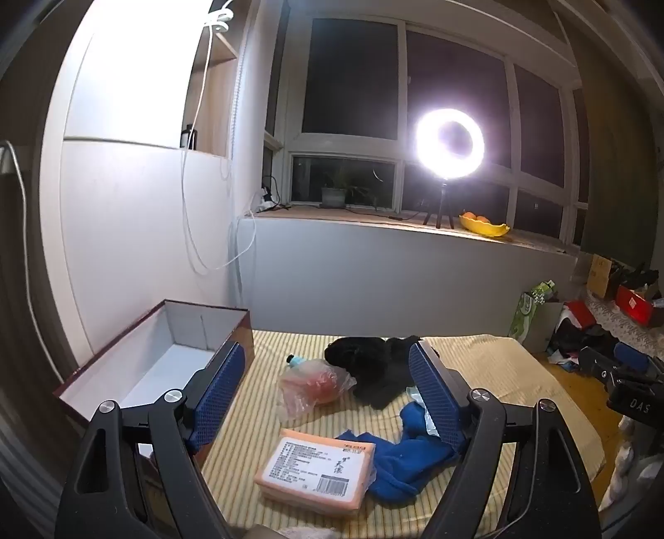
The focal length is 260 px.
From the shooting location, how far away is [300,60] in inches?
45.98

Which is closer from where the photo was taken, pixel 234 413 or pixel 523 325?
pixel 234 413

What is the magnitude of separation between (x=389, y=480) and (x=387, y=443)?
57mm

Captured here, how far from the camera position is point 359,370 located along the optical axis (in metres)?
0.345

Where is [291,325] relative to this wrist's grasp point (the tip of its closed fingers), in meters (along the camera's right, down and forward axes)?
(-0.131, 0.145, 0.766)

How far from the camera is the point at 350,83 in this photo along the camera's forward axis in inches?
48.69

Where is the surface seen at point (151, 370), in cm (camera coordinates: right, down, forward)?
(-30.9, 16.7, 34.6)

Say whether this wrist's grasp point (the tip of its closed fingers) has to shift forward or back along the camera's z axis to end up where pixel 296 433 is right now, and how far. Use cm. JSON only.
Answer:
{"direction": "forward", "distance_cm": 11.3}

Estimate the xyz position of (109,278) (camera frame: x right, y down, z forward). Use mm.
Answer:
(-325, 6, 277)

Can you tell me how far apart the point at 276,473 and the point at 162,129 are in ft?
1.832

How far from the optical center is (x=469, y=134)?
0.766 metres

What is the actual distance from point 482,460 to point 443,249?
33.24 inches

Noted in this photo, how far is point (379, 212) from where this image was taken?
132.4 cm

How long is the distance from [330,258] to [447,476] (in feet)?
2.261

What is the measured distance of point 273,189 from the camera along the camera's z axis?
1396 mm

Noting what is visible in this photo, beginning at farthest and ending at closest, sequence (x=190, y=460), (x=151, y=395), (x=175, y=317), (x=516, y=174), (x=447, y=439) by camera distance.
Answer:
(x=516, y=174) → (x=175, y=317) → (x=151, y=395) → (x=447, y=439) → (x=190, y=460)

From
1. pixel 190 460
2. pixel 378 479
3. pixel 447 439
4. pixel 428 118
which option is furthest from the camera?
pixel 428 118

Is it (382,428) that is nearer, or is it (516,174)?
(382,428)

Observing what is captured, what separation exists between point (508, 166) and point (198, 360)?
6.656 ft

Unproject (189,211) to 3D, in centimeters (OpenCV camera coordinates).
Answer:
(-31.3, -14.3, 50.2)

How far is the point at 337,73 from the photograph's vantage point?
3.985ft

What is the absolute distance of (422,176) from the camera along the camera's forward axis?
141.2cm

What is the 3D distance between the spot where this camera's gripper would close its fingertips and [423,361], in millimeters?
51

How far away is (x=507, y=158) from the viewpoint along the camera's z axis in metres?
1.353

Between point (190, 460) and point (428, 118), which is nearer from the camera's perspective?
point (190, 460)

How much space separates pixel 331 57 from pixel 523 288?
166.4 centimetres

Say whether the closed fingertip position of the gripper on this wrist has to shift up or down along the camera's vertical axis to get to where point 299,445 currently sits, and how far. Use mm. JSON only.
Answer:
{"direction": "down", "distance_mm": 146}
